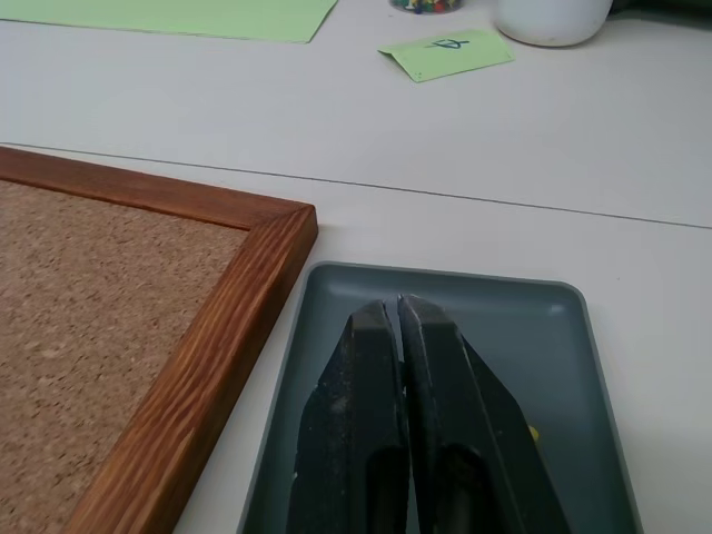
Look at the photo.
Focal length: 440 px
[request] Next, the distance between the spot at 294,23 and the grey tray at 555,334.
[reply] 289 millimetres
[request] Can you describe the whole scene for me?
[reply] A dark gripper with its jaws together reaches over a dark grey tray on a white surface, with a bit of something yellow showing beside it. To the left is a cork board in a brown wooden frame. Farther back are a large green sheet, a smaller folded green paper with a drawing on it, a container of colourful bits and the base of a white object.
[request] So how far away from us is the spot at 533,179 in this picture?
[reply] 203 millimetres
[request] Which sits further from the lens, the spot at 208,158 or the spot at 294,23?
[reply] the spot at 294,23
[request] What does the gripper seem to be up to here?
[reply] The closed gripper is held over a tray, perhaps about to pick up something in it or having just put something down.
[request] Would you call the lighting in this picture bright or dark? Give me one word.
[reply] Bright
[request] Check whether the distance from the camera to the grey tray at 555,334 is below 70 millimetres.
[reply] no
